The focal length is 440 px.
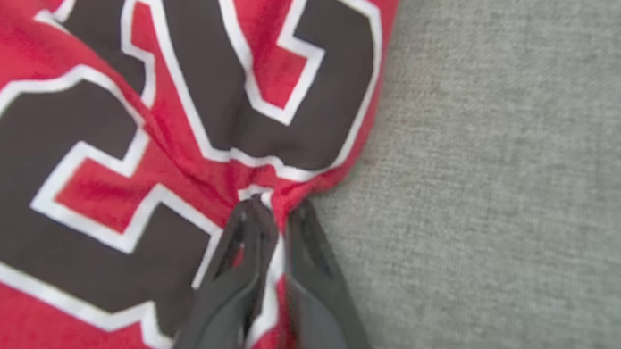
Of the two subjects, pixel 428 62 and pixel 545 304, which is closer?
pixel 545 304

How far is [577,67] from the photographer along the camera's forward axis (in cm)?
9.5

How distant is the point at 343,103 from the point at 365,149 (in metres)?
0.01

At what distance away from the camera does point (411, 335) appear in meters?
0.08

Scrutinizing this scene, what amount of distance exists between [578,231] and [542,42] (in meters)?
0.04

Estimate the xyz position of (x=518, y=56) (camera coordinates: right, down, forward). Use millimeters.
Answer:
(44, -25, 99)

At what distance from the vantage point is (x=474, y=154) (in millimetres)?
92

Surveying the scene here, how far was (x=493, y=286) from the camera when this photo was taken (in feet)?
0.27

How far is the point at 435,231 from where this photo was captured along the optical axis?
0.09 meters

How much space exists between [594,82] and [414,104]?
35 millimetres

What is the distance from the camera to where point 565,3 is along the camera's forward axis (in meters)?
0.10

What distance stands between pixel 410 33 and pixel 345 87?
28mm

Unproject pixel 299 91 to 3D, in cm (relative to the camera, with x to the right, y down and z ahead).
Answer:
(-0.2, -1.7, 9.0)

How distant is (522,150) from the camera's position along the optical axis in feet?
0.30

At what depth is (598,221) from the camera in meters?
0.08

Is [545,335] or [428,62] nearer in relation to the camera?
[545,335]

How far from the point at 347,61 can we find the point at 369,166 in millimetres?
23

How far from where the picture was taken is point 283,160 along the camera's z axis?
91mm

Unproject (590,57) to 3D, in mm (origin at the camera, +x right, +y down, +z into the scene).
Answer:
(57, -24, 95)
